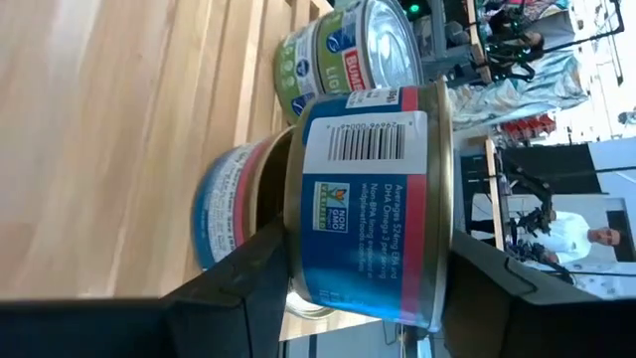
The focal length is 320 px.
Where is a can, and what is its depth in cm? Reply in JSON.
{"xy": [370, 182], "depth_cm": 8.3}
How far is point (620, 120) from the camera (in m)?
2.812
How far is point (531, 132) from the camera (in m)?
3.184
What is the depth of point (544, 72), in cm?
295.5
